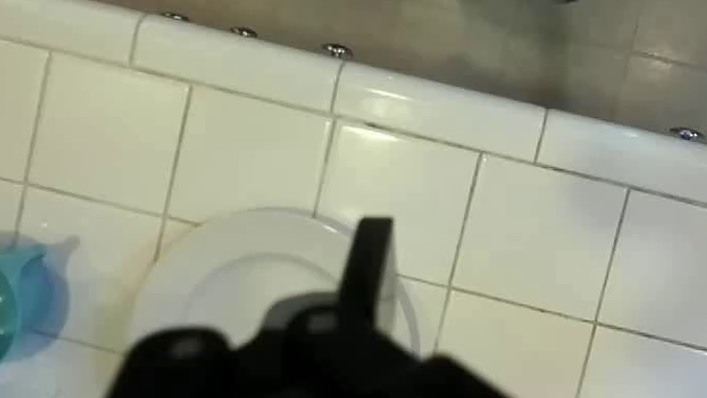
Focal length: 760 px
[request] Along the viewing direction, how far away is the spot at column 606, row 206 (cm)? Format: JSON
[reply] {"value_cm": 54.3}
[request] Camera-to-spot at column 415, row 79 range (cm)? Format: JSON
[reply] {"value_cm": 56.5}
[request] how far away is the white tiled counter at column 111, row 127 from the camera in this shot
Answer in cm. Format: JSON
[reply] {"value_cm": 60.7}
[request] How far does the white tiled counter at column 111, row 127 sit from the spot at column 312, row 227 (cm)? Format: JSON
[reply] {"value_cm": 17.3}
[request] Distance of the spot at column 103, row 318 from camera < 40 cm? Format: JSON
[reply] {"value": false}
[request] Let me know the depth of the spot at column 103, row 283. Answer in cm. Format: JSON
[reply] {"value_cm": 62.4}
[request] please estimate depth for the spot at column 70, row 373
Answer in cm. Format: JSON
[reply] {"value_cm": 63.8}
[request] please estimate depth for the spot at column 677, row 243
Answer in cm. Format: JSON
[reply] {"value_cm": 53.7}
